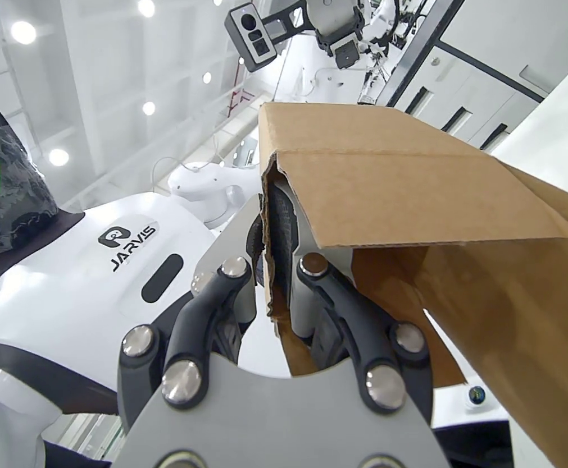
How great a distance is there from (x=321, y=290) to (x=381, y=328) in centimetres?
1.9

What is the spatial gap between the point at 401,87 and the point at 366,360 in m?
0.914

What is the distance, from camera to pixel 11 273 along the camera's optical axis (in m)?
0.324

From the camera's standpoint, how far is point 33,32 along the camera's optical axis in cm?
218.0

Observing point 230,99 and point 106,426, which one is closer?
point 106,426

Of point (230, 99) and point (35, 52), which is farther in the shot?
point (230, 99)

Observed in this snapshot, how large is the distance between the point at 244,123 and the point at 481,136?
6.165 metres

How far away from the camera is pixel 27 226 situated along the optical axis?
35.3 cm

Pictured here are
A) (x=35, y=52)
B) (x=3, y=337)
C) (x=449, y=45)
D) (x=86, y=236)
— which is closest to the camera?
(x=3, y=337)

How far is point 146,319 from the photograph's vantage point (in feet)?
1.073

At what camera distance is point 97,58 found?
2.853 meters

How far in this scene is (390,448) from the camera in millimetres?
53

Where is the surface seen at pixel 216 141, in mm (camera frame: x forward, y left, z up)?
(5910, 1598, 2072)

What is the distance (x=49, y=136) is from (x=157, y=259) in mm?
3802

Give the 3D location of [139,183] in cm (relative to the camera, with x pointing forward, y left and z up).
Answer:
(460.8, 253.6, 86.3)

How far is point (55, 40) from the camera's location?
7.749 feet

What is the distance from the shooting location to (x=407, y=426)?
0.056 metres
